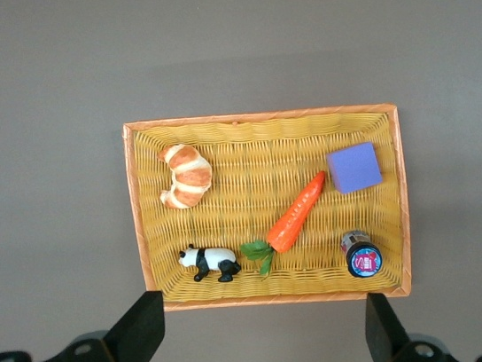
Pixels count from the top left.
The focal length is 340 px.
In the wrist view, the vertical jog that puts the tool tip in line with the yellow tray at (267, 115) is 12.8cm up.
